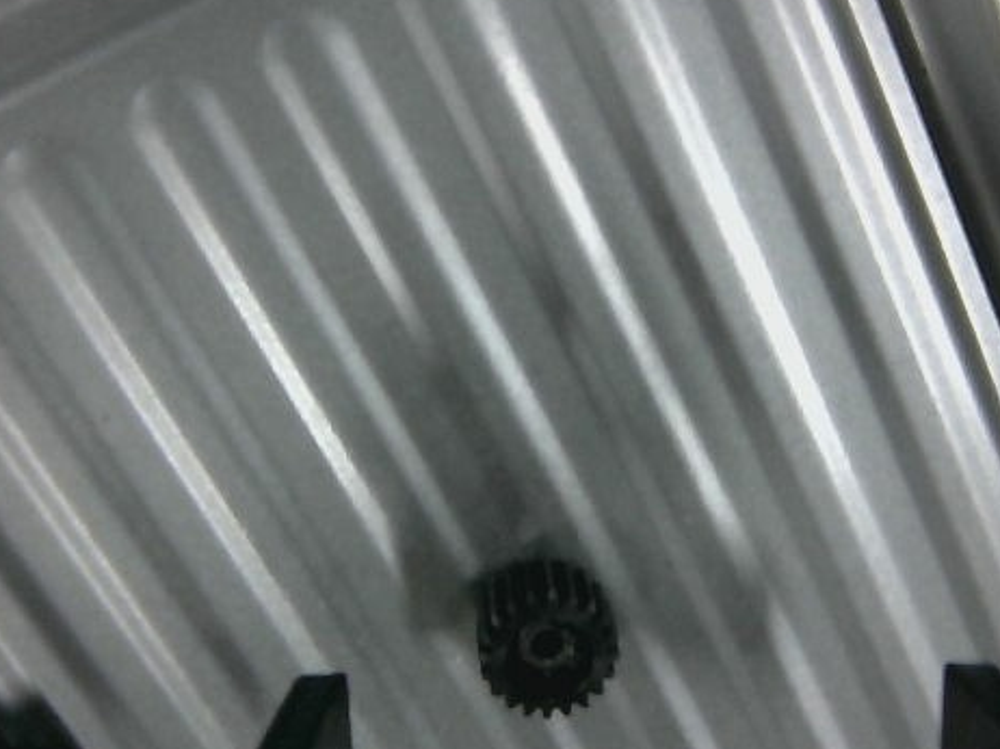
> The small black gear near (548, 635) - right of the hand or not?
no
